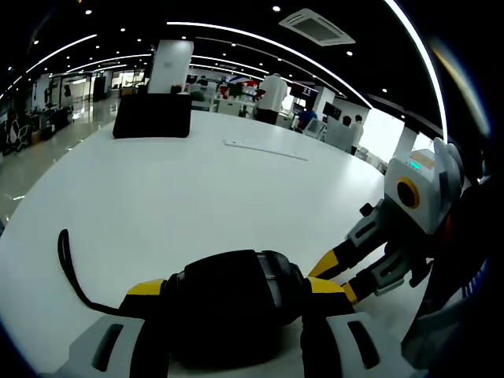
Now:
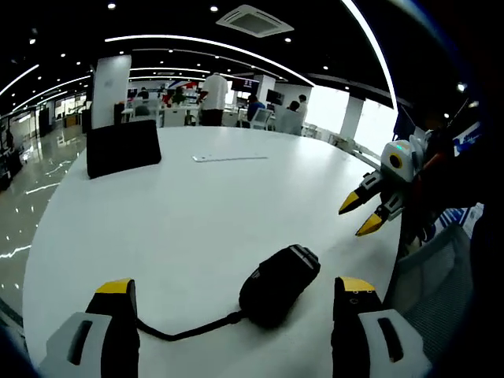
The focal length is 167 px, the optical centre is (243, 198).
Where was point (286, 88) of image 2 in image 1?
[344, 105]
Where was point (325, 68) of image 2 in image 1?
[384, 90]
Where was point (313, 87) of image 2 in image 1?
[370, 109]
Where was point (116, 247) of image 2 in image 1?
[101, 199]
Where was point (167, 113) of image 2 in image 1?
[221, 104]
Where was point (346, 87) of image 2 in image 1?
[402, 116]
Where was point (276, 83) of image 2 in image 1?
[335, 98]
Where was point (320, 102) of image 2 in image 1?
[375, 126]
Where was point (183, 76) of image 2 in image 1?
[244, 73]
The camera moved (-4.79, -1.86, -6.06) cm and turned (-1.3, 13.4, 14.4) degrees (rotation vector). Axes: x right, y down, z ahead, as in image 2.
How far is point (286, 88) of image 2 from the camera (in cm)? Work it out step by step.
In image 1: (344, 105)
Lens distortion: too large to triangulate
Depth ≈ 599.2 cm
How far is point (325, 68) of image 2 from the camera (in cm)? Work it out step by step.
In image 1: (384, 90)
Lens distortion: too large to triangulate
Depth ≈ 361.6 cm
